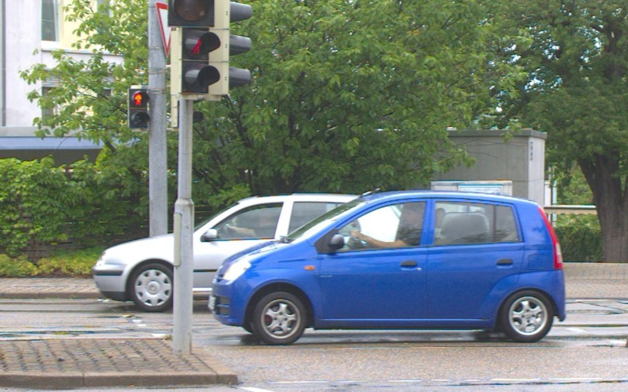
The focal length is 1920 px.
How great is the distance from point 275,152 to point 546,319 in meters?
11.8

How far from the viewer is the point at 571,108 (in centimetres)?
5117

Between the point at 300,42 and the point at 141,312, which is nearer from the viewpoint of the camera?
the point at 141,312

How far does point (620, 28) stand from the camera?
52.6 meters

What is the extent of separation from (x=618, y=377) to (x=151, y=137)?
1386 cm

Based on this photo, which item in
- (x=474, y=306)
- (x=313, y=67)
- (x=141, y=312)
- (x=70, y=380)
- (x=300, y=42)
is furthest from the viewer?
(x=300, y=42)

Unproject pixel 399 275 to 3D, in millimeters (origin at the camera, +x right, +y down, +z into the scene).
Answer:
(809, 741, 18037)

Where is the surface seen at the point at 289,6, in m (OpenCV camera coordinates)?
(-0.40, -3.04, 31.01)

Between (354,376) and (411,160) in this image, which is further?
(411,160)

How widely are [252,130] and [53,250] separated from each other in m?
3.49

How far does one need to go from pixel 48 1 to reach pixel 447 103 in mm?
20679

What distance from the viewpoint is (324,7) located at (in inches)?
1149

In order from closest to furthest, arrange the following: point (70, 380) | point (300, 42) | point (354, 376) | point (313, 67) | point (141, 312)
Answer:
point (70, 380)
point (354, 376)
point (141, 312)
point (313, 67)
point (300, 42)

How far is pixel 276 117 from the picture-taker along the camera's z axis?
27.2 metres

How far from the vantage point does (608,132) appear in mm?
49392

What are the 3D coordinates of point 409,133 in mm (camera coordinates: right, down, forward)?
(1391, -893, 27840)

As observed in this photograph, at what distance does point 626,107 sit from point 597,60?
6.53 metres

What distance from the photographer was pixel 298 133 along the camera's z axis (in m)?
27.8

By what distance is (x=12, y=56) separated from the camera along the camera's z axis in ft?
150

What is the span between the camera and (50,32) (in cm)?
4689

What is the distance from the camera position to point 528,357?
17.1m

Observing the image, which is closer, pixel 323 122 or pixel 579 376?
pixel 579 376

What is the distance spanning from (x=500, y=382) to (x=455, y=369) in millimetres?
903
